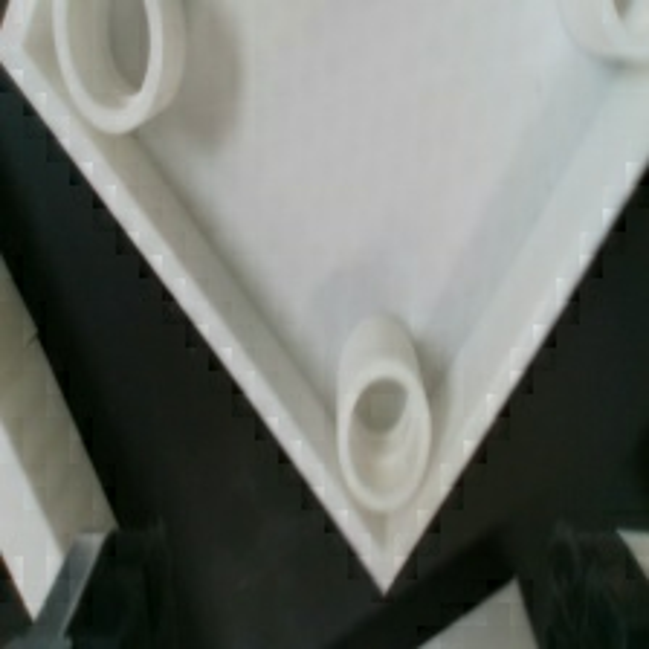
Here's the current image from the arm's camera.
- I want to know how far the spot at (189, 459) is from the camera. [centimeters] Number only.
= 19.5
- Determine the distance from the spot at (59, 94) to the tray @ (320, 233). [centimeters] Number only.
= 8.9
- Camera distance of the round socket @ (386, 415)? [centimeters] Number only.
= 18.5
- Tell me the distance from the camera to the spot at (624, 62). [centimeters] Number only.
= 16.0
